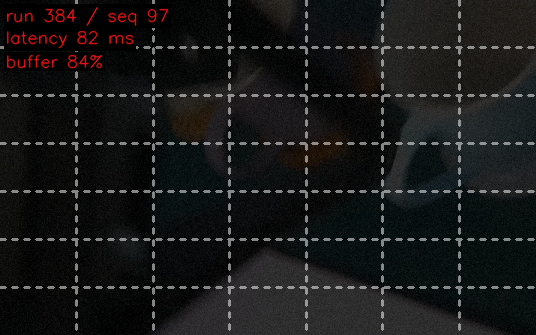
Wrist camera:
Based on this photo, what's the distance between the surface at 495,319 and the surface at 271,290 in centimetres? 16.2
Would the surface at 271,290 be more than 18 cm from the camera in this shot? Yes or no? Yes.
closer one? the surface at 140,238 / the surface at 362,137 surface at 140,238
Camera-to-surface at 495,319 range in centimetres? 23.0
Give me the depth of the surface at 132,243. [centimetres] 7.8
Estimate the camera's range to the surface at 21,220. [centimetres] 7.6
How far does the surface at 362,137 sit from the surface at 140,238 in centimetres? 5.4
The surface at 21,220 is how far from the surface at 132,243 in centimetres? 1.4
